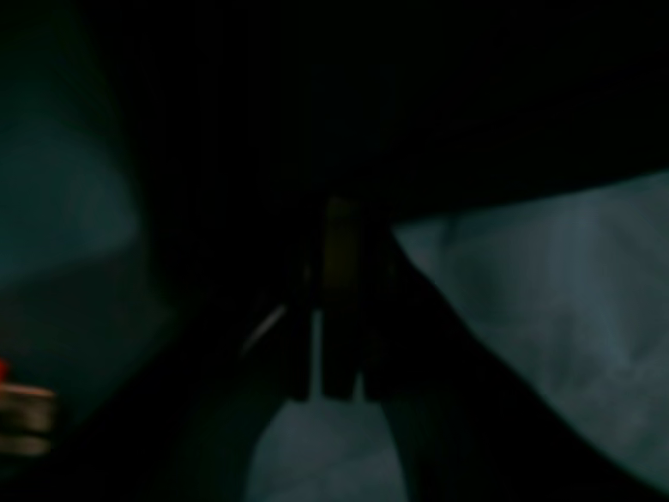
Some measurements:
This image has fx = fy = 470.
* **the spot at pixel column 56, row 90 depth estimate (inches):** 4
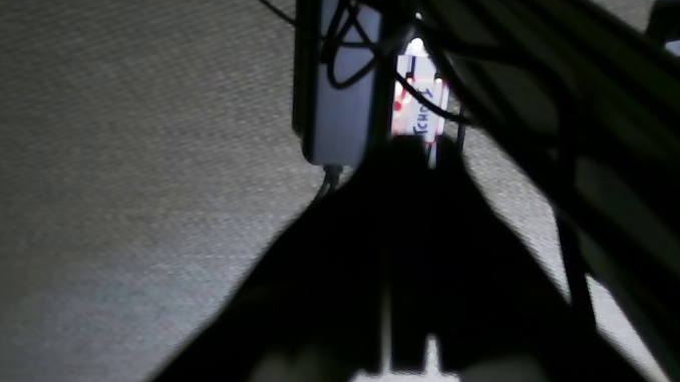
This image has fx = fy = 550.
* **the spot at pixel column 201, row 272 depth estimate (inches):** 30
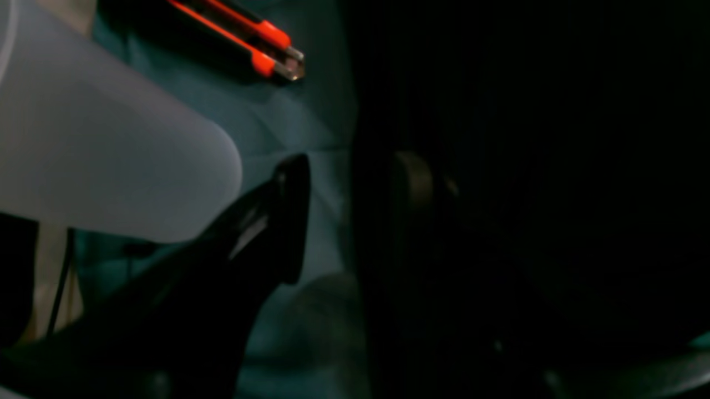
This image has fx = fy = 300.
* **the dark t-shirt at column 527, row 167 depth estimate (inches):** 8
